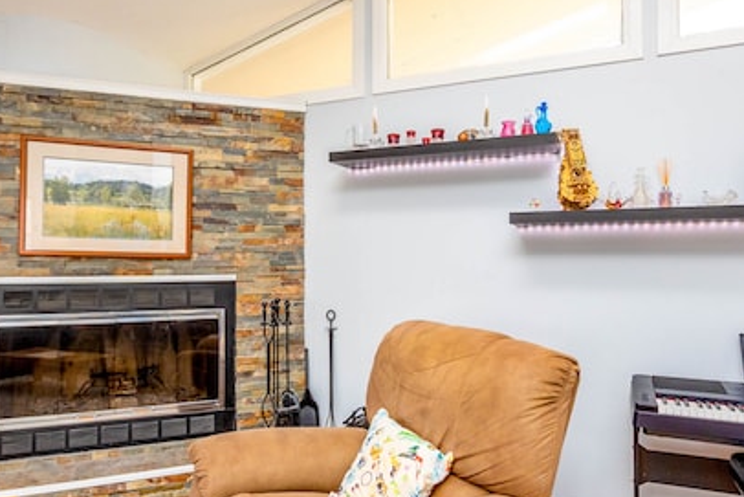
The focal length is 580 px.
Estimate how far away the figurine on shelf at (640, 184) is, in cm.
251.4
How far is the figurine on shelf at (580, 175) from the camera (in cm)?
258.6
